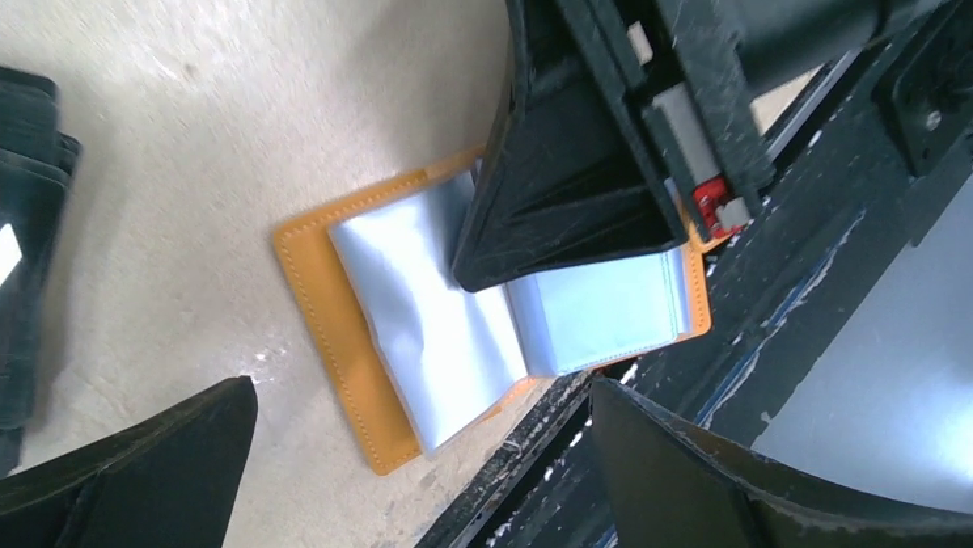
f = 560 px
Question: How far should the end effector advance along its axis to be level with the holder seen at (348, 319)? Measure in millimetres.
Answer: Approximately 47 mm.

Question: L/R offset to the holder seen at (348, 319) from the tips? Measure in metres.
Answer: 0.028 m to the left, roughly.

